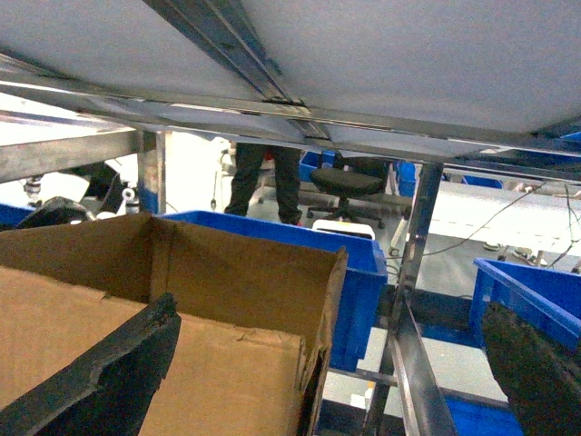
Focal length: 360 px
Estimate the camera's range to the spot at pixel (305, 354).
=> 21.7 centimetres
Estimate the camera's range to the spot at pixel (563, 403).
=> 7.0 centimetres
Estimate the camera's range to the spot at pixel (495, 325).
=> 9.2 centimetres
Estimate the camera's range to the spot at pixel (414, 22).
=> 12.4 centimetres
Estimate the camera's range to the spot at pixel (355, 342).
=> 58.6 centimetres
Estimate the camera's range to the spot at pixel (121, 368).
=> 7.3 centimetres
